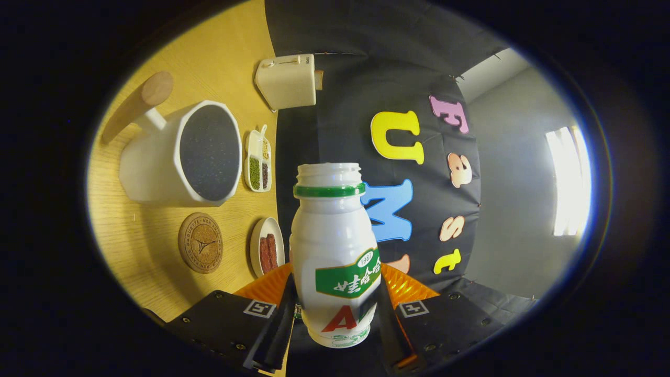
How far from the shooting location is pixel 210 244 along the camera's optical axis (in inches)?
6.86

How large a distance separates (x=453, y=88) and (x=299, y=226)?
1.175 metres

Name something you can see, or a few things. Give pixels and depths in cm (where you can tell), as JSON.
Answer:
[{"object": "bottle", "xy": [335, 252], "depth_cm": 7.8}, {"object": "cup", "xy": [180, 154]}]

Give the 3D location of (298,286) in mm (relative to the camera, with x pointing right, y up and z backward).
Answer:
(-24, -62, -86)

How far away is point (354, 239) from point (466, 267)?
46.26 inches

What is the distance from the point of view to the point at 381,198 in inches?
26.45

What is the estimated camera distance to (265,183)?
392 mm

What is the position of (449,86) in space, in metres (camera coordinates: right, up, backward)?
(0.659, 0.740, -0.643)

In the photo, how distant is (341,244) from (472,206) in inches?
38.05

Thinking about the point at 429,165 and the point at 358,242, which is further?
the point at 429,165

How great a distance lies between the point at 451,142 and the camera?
67.6 cm

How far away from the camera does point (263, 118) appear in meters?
0.400

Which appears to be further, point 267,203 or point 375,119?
point 375,119

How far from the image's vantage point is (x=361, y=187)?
88 mm

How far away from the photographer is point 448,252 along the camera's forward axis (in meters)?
0.735

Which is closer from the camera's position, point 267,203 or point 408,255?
point 267,203

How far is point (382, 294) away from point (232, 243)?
25.5cm

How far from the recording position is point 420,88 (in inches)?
25.09
